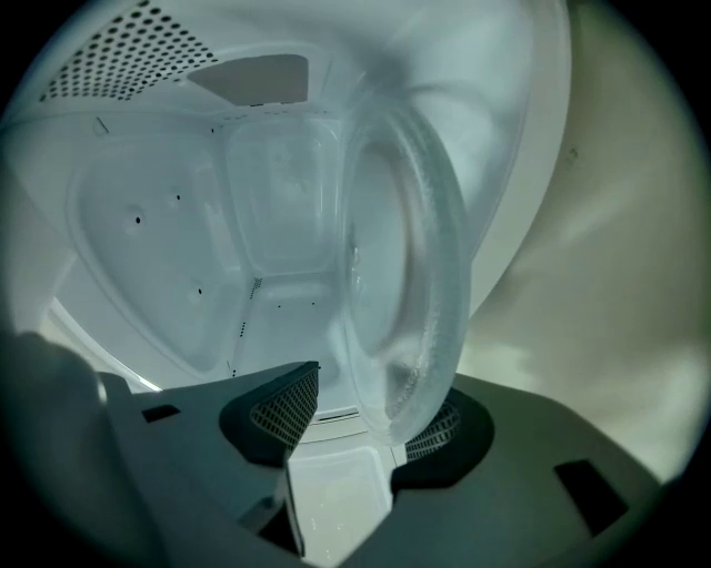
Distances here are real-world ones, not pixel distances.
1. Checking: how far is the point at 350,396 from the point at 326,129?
355 millimetres.
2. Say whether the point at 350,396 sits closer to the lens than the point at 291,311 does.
Yes.
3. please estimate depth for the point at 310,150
197 millimetres.
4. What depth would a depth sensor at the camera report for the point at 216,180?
174 millimetres.
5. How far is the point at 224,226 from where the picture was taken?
215 millimetres.
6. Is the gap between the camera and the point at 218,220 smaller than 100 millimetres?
No.
